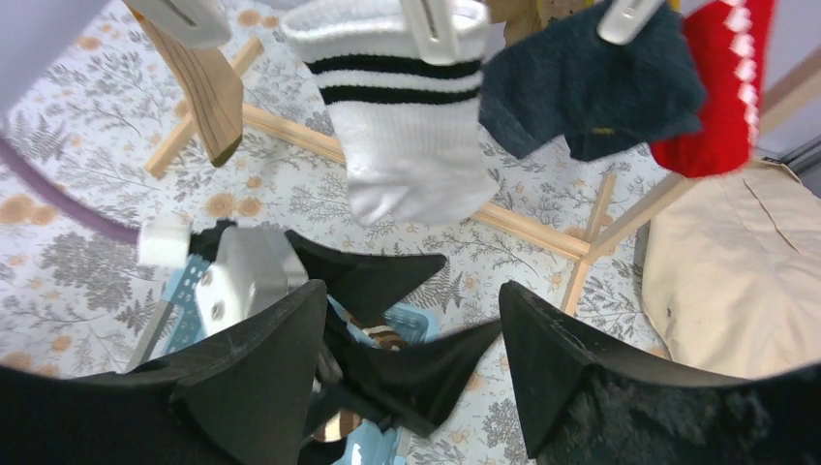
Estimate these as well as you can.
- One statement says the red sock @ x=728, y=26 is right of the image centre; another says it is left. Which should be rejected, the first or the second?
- The second
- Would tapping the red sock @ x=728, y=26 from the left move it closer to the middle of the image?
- No
